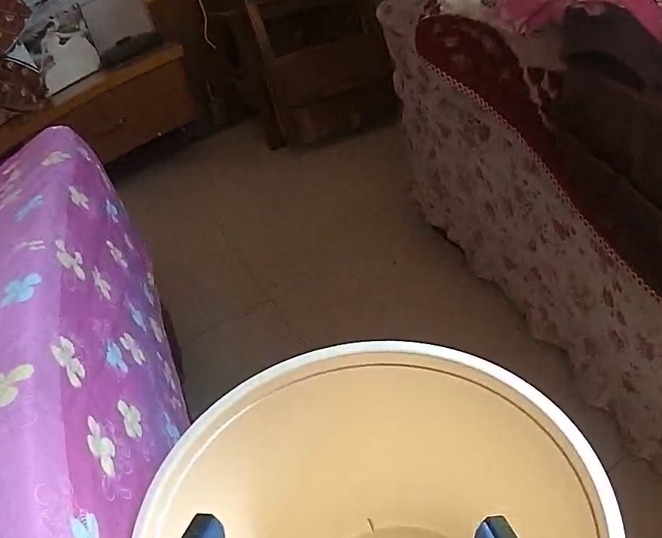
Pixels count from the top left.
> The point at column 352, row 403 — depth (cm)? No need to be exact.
Roughly 30 centimeters from the viewpoint.
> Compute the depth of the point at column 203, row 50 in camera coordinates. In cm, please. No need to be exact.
Depth: 152 centimeters.
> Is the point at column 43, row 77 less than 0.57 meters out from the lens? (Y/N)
N
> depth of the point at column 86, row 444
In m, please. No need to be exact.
Close to 0.23 meters.
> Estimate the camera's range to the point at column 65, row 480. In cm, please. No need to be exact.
Approximately 18 centimeters.
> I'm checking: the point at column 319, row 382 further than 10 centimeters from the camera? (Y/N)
Y
